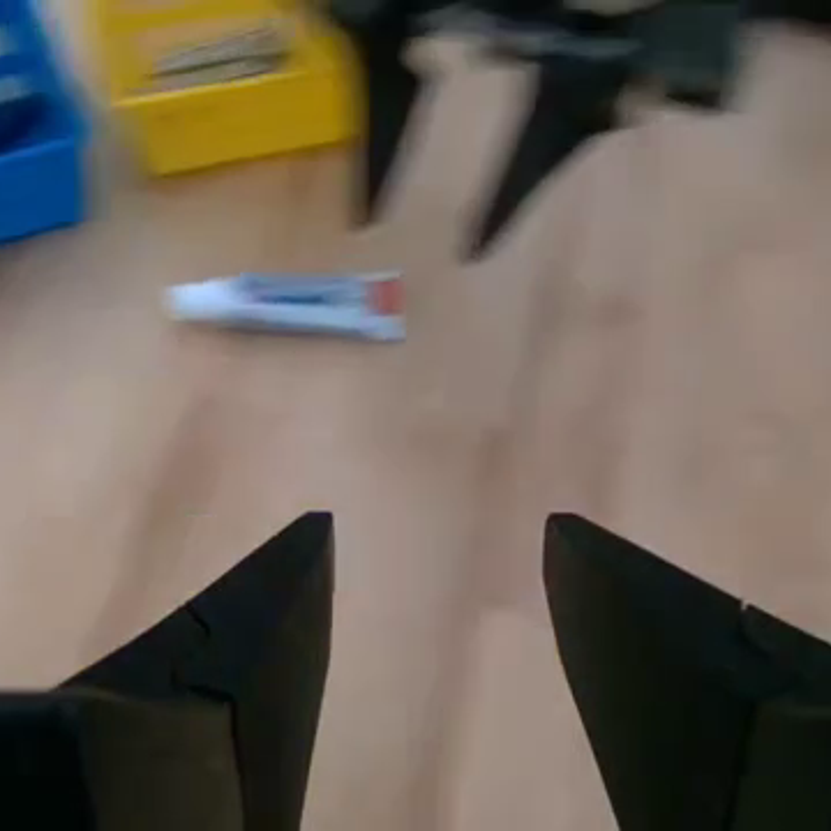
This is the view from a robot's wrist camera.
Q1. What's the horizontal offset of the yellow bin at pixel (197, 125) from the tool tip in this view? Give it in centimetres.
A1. I need to move sideways to line up with the yellow bin at pixel (197, 125), and the move is 9.7 cm to the left.

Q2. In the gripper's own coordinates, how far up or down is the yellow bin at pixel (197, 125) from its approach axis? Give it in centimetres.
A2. The up/down move of the end effector in its own frame that lines it up with the yellow bin at pixel (197, 125) is 6.7 cm up.

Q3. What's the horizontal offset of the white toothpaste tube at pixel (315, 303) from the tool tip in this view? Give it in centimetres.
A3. I need to move sideways to line up with the white toothpaste tube at pixel (315, 303), and the move is 3.8 cm to the left.

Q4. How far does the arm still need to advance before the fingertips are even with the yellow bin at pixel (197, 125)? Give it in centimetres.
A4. Counting only the direction the gripper points, the yellow bin at pixel (197, 125) is ahead of the jaw tips by 28.7 cm.

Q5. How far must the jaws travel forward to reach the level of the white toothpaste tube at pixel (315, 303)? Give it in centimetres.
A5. The remaining forward travel before the fingers are even with the white toothpaste tube at pixel (315, 303) is 23.9 cm.

